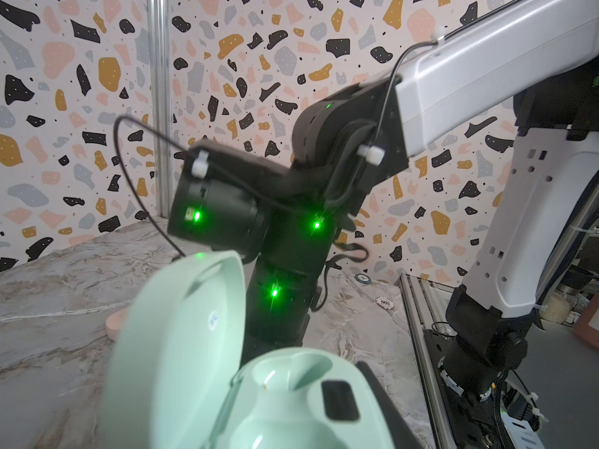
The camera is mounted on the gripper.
[request] What's the length of the vector from the open charging case at (282, 393) to point (542, 111)? (Unit: centimeters)
[reply] 34.1 cm
[request] What's the length of the vector from point (518, 378) to point (325, 63)? (Unit: centimeters)
[reply] 69.3 cm
[request] What's the length of the vector from point (353, 20) to point (277, 299)? (Unit: centimeters)
[reply] 62.7 cm
[request] What's the length of the vector from point (250, 219) to point (242, 119)? (Unit: centimeters)
[reply] 58.7 cm
[request] What's the distance from my viewpoint to the open charging case at (282, 393)? (Unit: centimeters)
[reply] 6.5 cm
[request] Give me the depth of point (250, 219). (Unit: centimeters)
[reply] 17.0 cm
[request] Tell me the distance from the camera to point (277, 299). (Unit: centimeters)
[reply] 19.3 cm
[request] nearer the camera? point (325, 63) or point (518, 378)
[reply] Point (518, 378)
